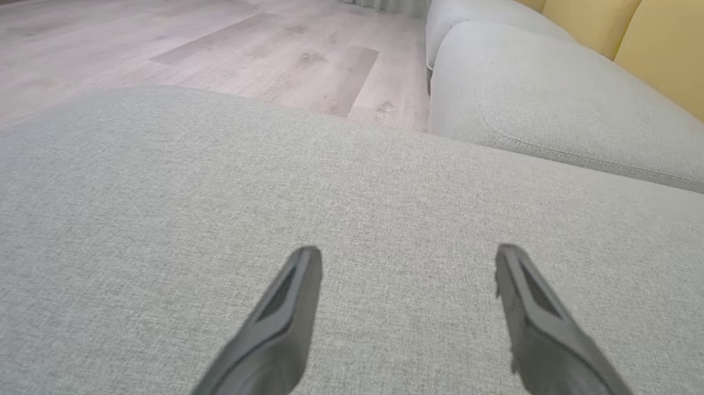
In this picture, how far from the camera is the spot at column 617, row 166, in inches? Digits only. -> 24.3
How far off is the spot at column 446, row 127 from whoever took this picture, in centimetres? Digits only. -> 84.8
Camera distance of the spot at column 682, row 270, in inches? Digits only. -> 11.6
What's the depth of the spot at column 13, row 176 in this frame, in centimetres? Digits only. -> 31.3
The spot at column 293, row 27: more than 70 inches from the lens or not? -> Yes.
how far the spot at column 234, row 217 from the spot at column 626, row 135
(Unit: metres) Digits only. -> 0.643
